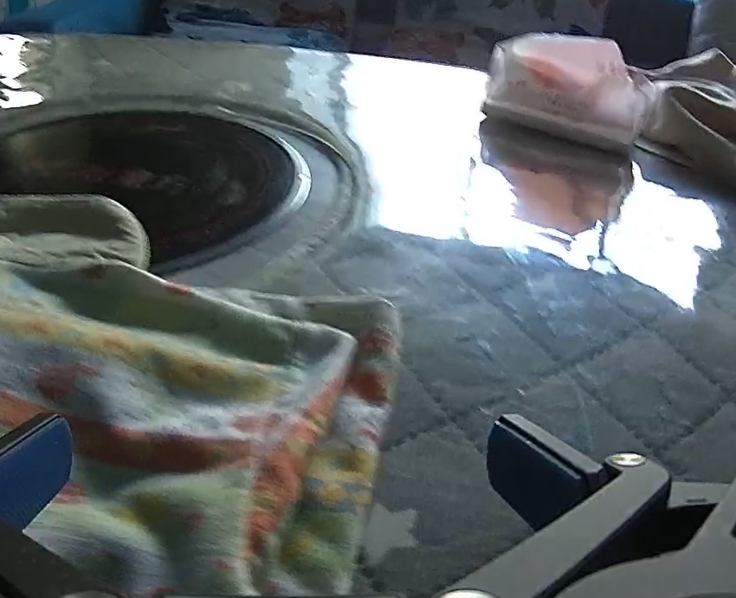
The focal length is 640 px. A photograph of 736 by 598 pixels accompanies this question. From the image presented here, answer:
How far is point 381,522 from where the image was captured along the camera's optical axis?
0.175m

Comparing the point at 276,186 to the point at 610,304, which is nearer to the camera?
the point at 610,304

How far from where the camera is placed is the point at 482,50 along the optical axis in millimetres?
1705

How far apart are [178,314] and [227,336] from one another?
0.067ft

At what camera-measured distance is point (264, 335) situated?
0.217 meters

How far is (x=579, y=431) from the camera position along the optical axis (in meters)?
0.212

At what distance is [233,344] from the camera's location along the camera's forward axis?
214mm

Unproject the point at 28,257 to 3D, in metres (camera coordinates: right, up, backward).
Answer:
(-0.138, 0.016, -0.236)

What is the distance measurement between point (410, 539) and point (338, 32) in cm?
181.3

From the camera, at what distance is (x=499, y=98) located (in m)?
0.467

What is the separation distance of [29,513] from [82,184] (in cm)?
28.3

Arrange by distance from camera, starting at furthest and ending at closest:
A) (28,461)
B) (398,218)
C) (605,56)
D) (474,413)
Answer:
1. (605,56)
2. (398,218)
3. (474,413)
4. (28,461)

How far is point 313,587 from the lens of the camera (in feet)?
0.488

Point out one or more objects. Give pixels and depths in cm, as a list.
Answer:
- green garment [63, 224]: 27.1 cm

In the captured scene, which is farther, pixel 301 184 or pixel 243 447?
pixel 301 184

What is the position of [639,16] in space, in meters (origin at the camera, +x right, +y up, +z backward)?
(0.843, 0.822, -1.680)

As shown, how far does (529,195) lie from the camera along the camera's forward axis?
370mm

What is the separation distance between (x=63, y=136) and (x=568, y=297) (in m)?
0.341
